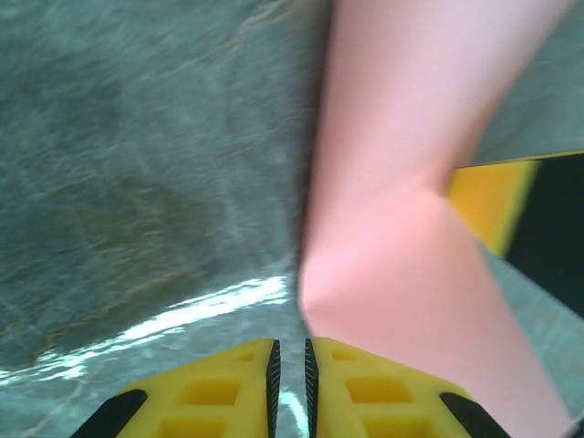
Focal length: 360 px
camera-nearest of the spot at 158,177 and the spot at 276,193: spot at 158,177
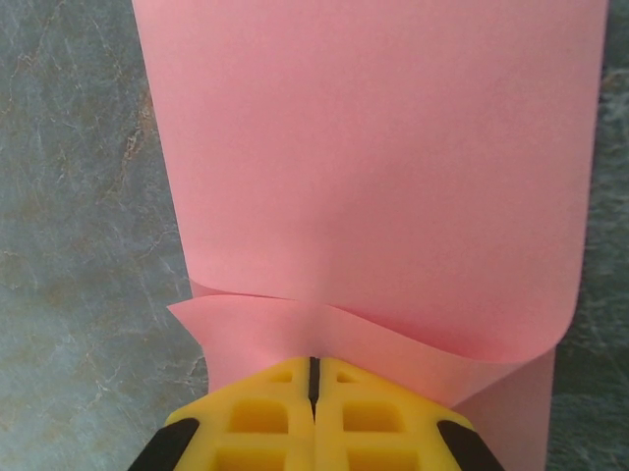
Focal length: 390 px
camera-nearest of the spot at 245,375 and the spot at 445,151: spot at 445,151
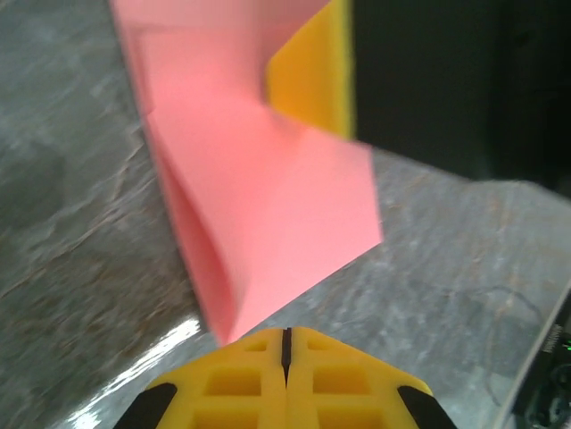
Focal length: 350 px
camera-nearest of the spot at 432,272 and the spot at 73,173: spot at 73,173
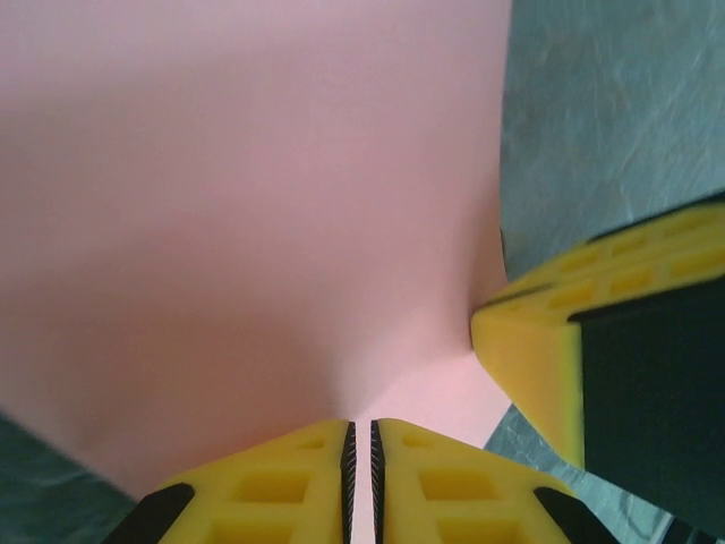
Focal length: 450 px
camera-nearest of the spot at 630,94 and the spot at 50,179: spot at 50,179
